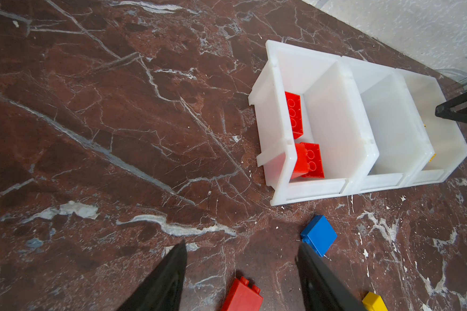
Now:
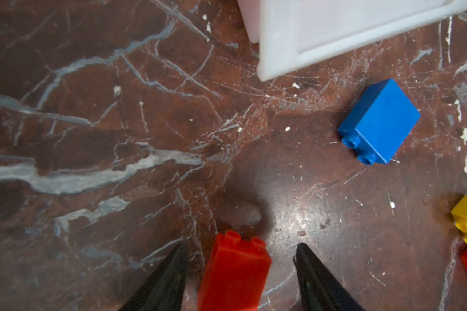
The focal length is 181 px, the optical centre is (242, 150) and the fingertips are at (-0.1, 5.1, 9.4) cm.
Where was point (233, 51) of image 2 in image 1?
[258, 186]
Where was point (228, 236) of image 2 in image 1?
[242, 279]
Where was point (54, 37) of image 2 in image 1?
[193, 167]
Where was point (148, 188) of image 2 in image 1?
[209, 242]
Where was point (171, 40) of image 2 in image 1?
[235, 177]
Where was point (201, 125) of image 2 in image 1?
[239, 216]
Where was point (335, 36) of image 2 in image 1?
[300, 197]
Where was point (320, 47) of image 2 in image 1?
[294, 199]
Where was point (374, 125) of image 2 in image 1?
[316, 235]
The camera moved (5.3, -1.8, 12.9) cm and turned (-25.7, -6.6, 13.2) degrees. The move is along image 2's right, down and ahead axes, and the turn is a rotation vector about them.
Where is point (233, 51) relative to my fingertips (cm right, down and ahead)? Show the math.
In image 1: (258, 186)
Lens distortion: small, but non-square pixels can throw off triangulation
Depth by eye ≈ 10.6 cm
Right of the camera ≈ -0.5 cm
Down from the camera ≈ -5.5 cm
Offset = (right, down, depth) - fingertips = (-0.5, -5.5, 10.6) - (-0.1, 5.1, 9.4) = (-0.4, -10.6, 1.2) cm
Is that point where the fingertips would close? no
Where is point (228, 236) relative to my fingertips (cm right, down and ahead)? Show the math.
In image 1: (242, 279)
Lens distortion: small, but non-square pixels can throw off triangulation
Depth by eye ≈ 10.1 cm
Right of the camera ≈ -0.8 cm
Down from the camera ≈ 4.5 cm
Offset = (right, down, depth) - fingertips = (-0.8, 4.5, 10.1) - (-0.1, 5.1, 9.4) = (-0.7, -0.6, 0.7) cm
Is that point where the fingertips would close? maybe
